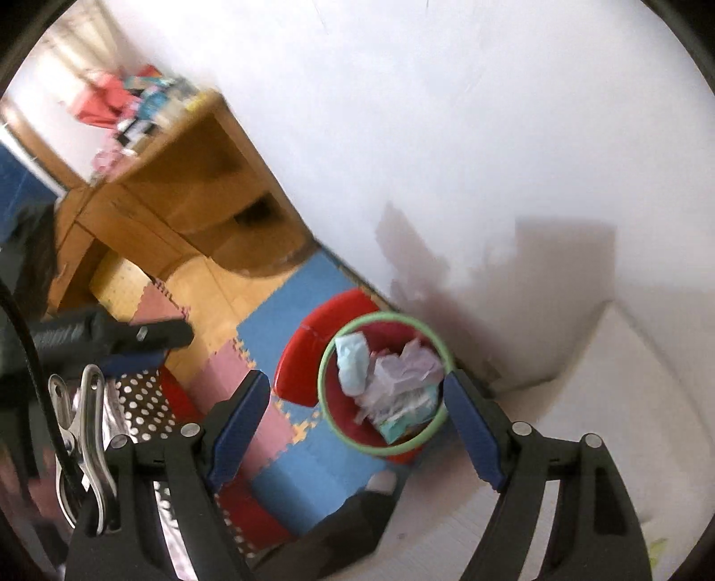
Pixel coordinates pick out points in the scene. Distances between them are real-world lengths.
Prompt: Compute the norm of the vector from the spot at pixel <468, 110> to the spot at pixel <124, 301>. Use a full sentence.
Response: The distance separating the spot at pixel <468, 110> and the spot at pixel <124, 301> is roughly 203.6 cm.

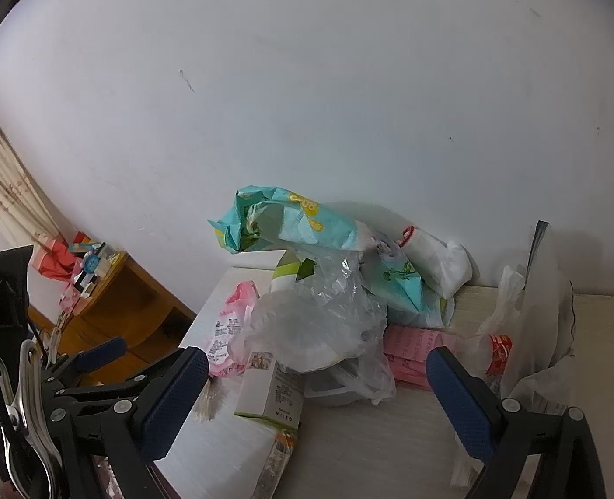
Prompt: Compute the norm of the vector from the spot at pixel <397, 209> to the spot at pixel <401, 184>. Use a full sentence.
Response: The distance separating the spot at pixel <397, 209> and the spot at pixel <401, 184> is roughly 2.9 cm.

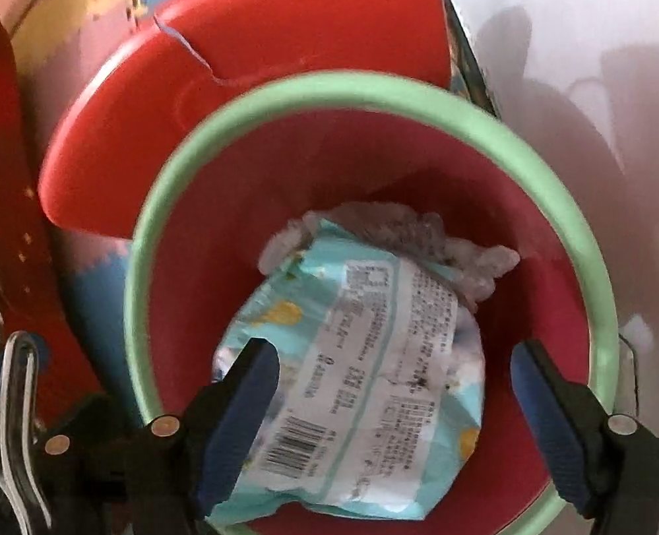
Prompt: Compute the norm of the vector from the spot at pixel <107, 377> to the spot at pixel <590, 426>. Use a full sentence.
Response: The distance separating the spot at pixel <107, 377> and the spot at pixel <590, 426> is roughly 102.4 cm.

